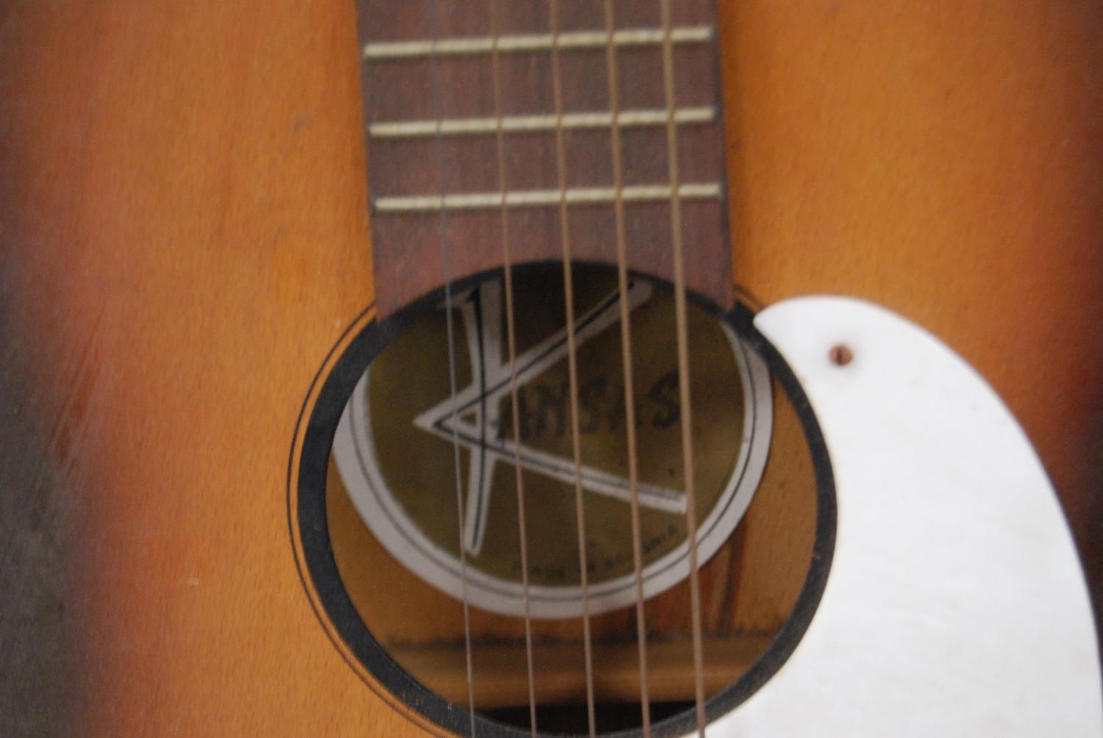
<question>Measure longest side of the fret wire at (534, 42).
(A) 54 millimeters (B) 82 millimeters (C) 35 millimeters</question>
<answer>A</answer>
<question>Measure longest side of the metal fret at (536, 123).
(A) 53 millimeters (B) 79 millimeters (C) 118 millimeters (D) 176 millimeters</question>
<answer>A</answer>
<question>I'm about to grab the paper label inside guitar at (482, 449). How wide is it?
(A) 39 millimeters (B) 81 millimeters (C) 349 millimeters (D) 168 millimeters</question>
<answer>B</answer>
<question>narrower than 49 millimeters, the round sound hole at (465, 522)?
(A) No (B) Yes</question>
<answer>A</answer>
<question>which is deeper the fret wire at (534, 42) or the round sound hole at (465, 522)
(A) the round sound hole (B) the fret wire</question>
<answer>A</answer>
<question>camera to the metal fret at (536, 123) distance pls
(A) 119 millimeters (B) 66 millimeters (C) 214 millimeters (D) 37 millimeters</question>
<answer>C</answer>
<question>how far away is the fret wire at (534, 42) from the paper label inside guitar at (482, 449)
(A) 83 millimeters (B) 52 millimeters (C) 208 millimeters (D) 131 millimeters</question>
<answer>A</answer>
